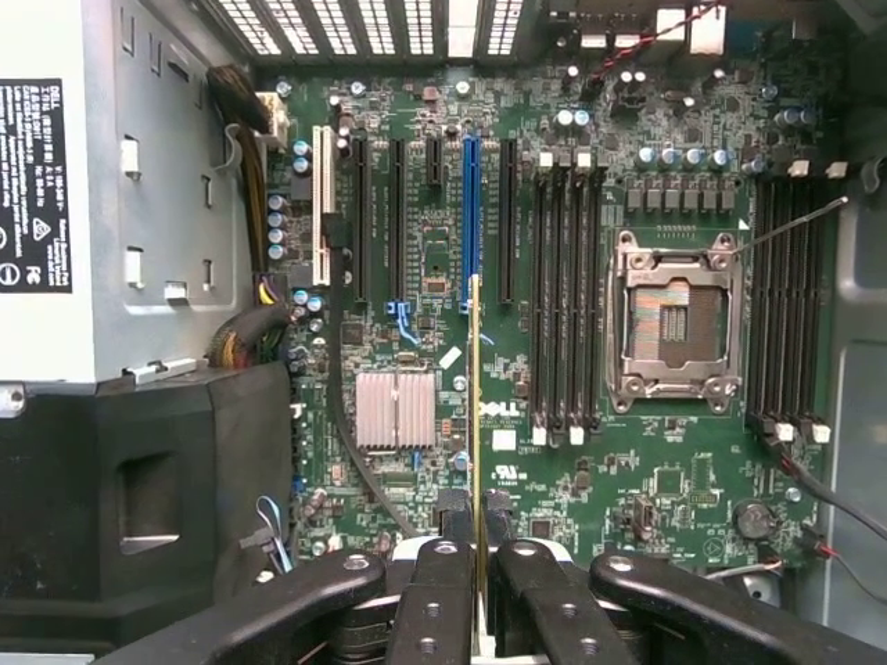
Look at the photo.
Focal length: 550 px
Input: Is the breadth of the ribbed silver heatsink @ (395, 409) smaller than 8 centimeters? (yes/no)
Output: Yes.
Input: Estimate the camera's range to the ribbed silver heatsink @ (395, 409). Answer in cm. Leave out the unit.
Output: 31.1
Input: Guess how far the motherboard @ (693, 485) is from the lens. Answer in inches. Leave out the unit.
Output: 12.5
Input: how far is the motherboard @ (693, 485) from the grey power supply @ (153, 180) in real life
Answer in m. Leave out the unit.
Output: 0.316
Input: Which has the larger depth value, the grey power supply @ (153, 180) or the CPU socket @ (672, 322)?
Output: CPU socket
